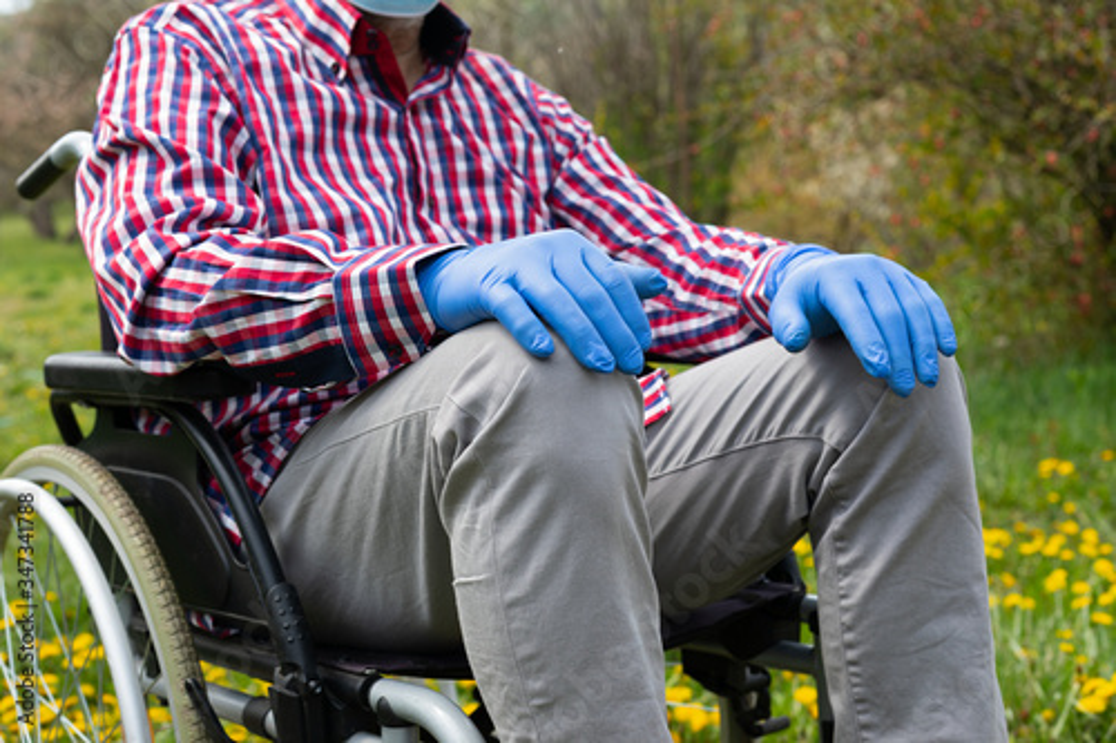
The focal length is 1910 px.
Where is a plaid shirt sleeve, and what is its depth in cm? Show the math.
Position in the image: (226, 239)
Endpoints: (101, 88), (364, 378)
Size in pixels = √((364 − 101)² + (378 − 88)²) = 391 px
Real size ≈ 33.0 cm
Distance = focal length × real size ÷ size in pixels = 1910 × 33.0 ÷ 391 = 161.2 cm
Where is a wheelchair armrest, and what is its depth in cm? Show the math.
Position in the image: (137, 380)
Endpoints: (43, 371), (253, 389)
Size in pixels = √((253 − 43)² + (389 − 371)²) = 211 px
Real size ≈ 18.4 cm
Distance = focal length × real size ÷ size in pixels = 1910 × 18.4 ÷ 211 = 166.6 cm
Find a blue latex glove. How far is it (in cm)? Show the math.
Position in the image: (547, 297)
Endpoints: (418, 271), (646, 315)
Size in pixels = √((646 − 418)² + (315 − 271)²) = 232 px
Real size ≈ 18.2 cm
Distance = focal length × real size ÷ size in pixels = 1910 × 18.2 ÷ 232 = 149.8 cm
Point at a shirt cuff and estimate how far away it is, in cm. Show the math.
Position in the image: (385, 309)
Endpoints: (371, 380), (393, 248)
Size in pixels = √((393 − 371)² + (380 − 248)²) = 134 px
Real size ≈ 10.8 cm
Distance = focal length × real size ÷ size in pixels = 1910 × 10.8 ÷ 134 = 153.9 cm
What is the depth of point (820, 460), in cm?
159.7
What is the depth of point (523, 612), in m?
1.418
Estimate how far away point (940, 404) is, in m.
1.575
